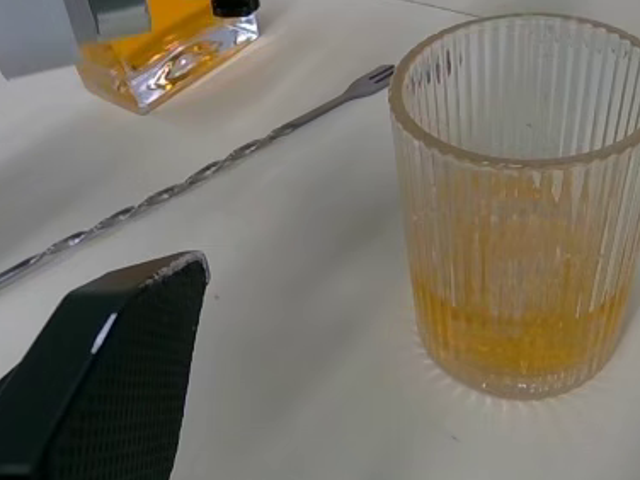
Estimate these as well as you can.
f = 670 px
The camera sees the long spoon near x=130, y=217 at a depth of 12 inches.
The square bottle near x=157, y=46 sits 13 inches from the camera.
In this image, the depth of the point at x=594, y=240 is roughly 6 inches.
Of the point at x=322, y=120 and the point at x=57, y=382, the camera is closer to the point at x=57, y=382.
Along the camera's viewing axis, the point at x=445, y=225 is 7 inches out.
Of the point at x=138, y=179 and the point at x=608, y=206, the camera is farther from the point at x=138, y=179.
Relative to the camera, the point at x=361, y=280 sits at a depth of 10 inches.
